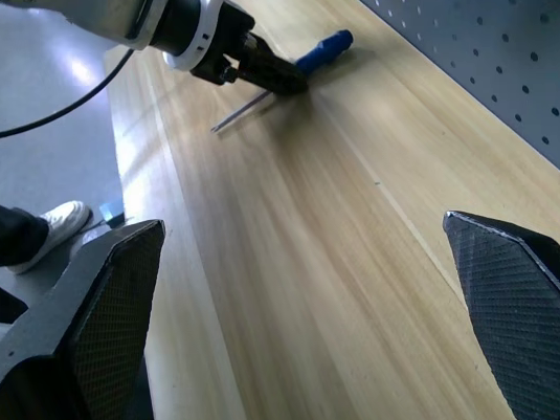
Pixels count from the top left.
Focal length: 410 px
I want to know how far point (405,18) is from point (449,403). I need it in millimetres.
about 308 millimetres
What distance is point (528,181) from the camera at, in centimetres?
about 26.4 centimetres
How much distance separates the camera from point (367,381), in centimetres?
about 22.5 centimetres
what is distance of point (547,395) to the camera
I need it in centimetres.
about 6.9 centimetres
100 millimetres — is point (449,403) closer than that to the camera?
no
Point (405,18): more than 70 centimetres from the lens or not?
no
